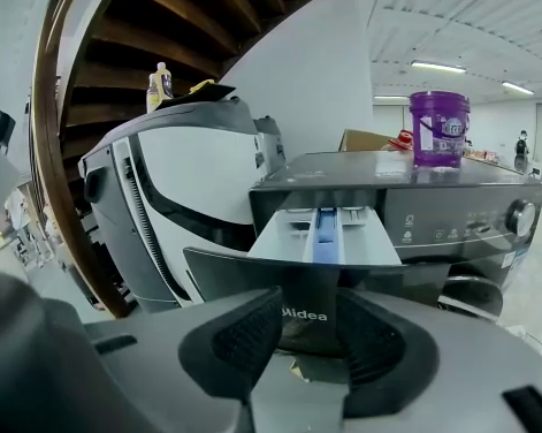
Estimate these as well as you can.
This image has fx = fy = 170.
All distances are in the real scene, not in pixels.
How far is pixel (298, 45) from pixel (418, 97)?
155.6 centimetres
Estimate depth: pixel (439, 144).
27.6 centimetres
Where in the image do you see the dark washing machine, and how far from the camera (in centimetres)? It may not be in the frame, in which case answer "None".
(457, 206), 16.0 centimetres
